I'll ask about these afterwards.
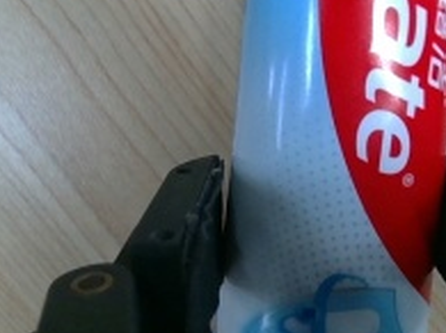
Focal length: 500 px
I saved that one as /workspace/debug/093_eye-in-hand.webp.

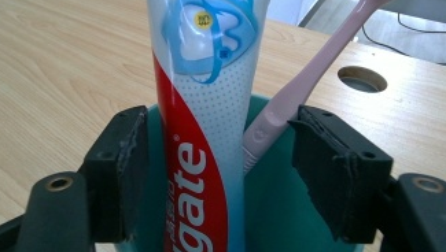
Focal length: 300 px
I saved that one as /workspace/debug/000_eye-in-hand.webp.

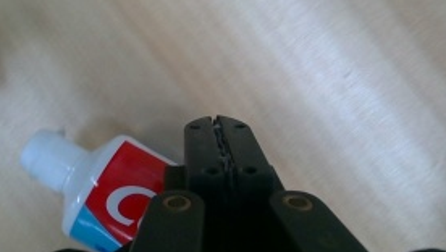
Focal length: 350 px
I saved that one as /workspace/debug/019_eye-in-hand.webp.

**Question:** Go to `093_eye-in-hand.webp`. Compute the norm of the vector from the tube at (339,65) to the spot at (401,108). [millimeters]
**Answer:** 12 mm

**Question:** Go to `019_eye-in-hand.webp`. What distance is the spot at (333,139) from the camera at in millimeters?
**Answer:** 132 mm

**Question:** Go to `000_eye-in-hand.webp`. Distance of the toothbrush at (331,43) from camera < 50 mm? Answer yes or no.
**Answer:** no

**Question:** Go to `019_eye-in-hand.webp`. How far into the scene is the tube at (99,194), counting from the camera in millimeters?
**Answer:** 83 mm

